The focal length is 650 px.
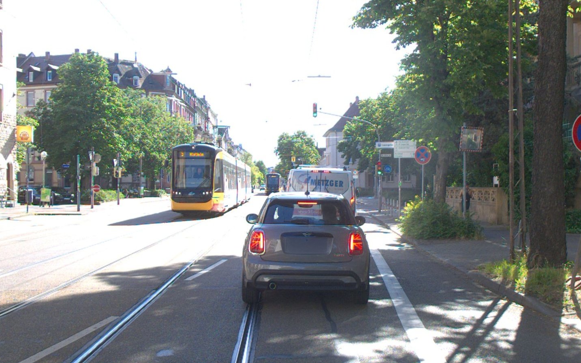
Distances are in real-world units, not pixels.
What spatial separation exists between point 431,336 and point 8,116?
41339 mm

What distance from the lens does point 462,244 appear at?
1798 centimetres

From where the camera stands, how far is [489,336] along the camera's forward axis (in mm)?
7025

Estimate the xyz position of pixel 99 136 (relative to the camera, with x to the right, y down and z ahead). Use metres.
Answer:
(-17.76, -4.00, 61.91)

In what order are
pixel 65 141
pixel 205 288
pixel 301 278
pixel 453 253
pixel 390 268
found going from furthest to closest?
pixel 65 141 → pixel 453 253 → pixel 390 268 → pixel 205 288 → pixel 301 278

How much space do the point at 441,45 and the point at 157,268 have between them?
10255mm

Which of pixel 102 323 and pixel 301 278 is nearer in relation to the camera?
pixel 102 323

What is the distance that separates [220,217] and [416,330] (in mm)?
24867

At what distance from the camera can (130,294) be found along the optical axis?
30.9 feet

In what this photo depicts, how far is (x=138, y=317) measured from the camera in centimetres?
797

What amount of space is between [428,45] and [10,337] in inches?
565

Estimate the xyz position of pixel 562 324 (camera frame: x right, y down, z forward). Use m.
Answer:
(3.33, 1.67, 7.87)

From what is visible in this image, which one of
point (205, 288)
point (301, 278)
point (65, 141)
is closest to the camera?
point (301, 278)

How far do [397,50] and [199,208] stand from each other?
13046 millimetres

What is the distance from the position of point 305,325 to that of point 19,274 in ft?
20.5

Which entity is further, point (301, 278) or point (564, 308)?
point (564, 308)

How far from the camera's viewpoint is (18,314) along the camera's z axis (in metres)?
7.99

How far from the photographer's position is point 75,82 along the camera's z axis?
2391 inches

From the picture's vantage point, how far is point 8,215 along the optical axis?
34.2m

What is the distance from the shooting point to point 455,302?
907cm

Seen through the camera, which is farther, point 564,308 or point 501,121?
point 501,121

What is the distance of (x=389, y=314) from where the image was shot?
805cm

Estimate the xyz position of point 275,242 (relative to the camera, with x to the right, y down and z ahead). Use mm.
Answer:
(-190, 744, 8372)
